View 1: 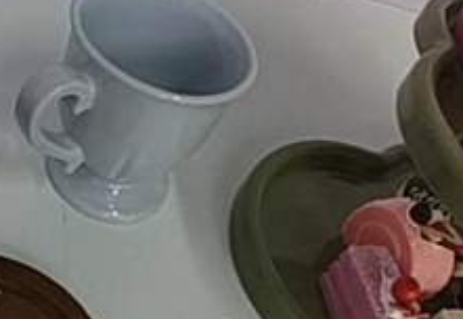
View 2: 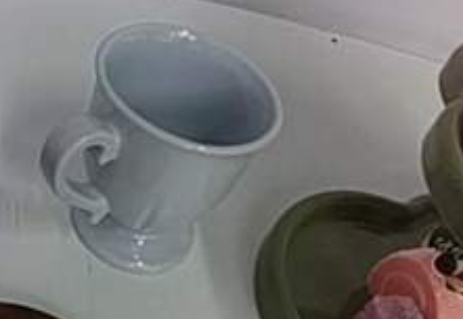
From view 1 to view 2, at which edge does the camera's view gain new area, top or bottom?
Top.
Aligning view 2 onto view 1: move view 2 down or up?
Up.
